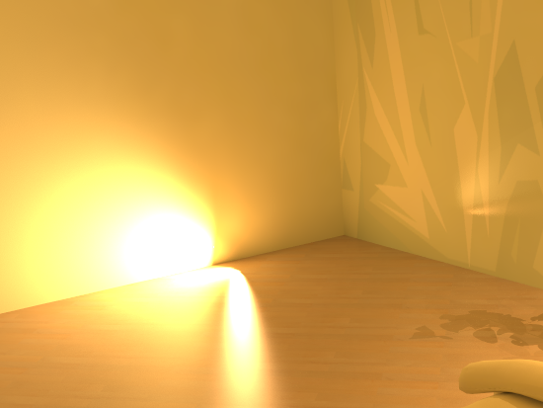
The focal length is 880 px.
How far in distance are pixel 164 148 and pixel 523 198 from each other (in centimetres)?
177

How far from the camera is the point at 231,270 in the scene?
463 cm

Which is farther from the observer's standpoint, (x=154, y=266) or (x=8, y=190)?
(x=154, y=266)

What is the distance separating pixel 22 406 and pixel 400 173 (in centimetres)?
242

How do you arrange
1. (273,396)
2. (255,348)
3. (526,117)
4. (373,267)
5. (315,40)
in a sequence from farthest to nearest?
(315,40) > (373,267) > (526,117) > (255,348) > (273,396)

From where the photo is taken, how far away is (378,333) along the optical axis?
3551mm

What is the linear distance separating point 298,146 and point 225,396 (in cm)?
218

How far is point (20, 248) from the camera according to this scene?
418 centimetres

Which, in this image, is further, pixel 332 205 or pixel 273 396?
pixel 332 205

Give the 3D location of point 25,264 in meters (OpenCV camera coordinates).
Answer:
(-1.20, 0.29, 4.20)

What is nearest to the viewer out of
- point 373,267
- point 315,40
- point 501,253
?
point 501,253

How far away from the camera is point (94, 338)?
12.2 feet

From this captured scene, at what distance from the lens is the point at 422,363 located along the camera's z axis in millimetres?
3219

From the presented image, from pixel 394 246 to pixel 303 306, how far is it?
3.39 feet

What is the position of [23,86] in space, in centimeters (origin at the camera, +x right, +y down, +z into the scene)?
(-116, -55, 409)

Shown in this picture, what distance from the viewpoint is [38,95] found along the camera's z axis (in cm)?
413

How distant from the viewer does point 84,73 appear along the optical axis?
424 cm

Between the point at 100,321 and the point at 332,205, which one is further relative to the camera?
the point at 332,205

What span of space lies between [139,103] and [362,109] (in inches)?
48.7

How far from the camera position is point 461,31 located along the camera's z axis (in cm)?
414

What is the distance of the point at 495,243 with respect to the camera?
416 cm

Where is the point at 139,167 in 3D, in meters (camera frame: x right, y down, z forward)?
(-0.67, -0.19, 4.45)

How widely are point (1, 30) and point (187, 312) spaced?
1546mm
